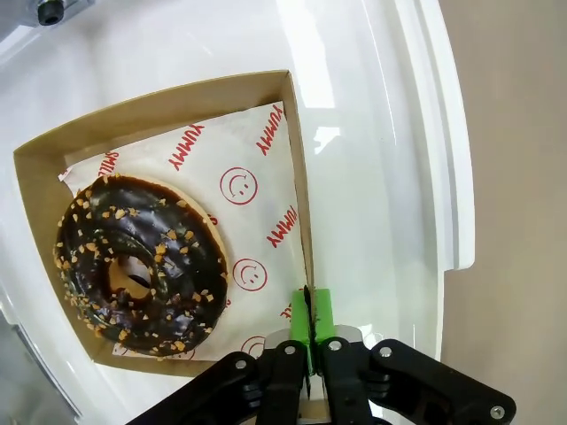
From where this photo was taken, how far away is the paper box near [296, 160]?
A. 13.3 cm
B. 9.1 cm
A
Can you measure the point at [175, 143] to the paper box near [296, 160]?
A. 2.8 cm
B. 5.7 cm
B
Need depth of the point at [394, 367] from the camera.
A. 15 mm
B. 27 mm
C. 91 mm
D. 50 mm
C
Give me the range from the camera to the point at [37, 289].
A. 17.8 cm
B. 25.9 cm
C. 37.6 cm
A
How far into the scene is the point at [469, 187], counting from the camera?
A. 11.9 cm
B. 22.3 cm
A
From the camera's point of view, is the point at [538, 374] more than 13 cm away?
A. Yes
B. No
A
